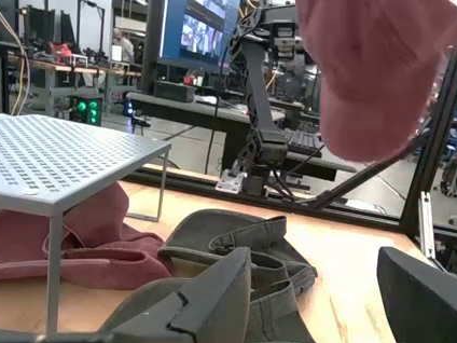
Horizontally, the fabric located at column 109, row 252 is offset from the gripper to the left.
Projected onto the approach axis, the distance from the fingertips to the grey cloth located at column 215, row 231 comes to 38 centimeters.
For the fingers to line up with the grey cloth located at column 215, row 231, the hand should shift 11 centimeters to the left.
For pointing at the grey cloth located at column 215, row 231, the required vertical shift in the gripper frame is down.
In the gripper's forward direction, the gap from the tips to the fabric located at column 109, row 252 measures 24 centimeters.
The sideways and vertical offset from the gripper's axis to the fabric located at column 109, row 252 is 20 centimeters to the left and 13 centimeters down.
